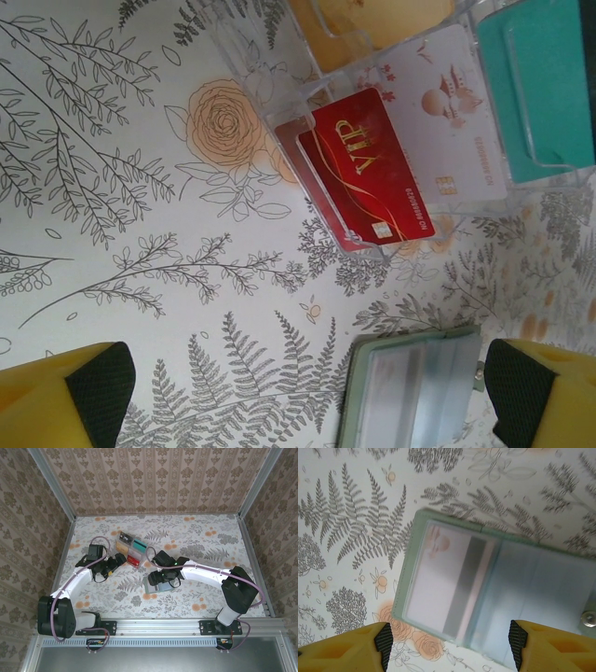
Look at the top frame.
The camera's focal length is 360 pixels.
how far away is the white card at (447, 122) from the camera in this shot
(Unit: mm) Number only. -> 163
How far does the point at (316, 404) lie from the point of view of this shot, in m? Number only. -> 0.228
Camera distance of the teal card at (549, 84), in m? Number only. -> 0.157
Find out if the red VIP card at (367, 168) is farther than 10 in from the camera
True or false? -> false
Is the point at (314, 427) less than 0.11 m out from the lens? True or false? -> false
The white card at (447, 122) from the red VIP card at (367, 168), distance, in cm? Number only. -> 4.1
